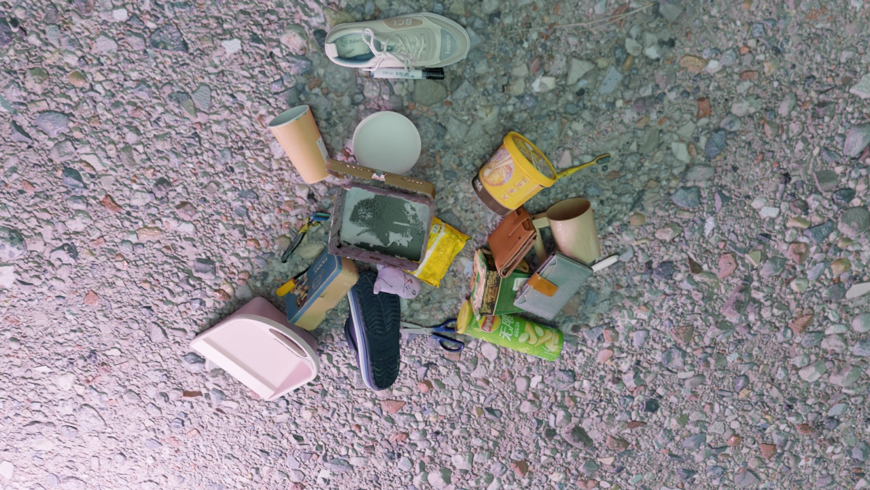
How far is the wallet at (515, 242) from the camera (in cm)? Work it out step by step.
Endpoints: (532, 218), (494, 262)
Actual size ≈ 10.7 cm
Size in the image = √((532 − 494)² + (262 − 218)²) = 58 px
Focal length ≈ 620 px
Depth = focal length × actual size ÷ size in the image = 620 × 10.7 ÷ 58 = 114.4 cm
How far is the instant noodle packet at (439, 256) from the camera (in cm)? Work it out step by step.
Endpoints: (452, 226), (420, 280)
Actual size ≈ 12.2 cm
Size in the image = √((452 − 420)² + (280 − 226)²) = 63 px
Depth = focal length × actual size ÷ size in the image = 620 × 12.2 ÷ 63 = 120.1 cm
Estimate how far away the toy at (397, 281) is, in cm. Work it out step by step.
Endpoints: (376, 279), (420, 286)
Actual size ≈ 8.9 cm
Size in the image = √((420 − 376)² + (286 − 279)²) = 45 px
Depth = focal length × actual size ÷ size in the image = 620 × 8.9 ÷ 45 = 122.6 cm
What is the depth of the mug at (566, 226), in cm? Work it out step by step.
Endpoints: (534, 243), (599, 244)
Actual size ≈ 12.4 cm
Size in the image = √((599 − 534)² + (244 − 243)²) = 65 px
Depth = focal length × actual size ÷ size in the image = 620 × 12.4 ÷ 65 = 118.3 cm
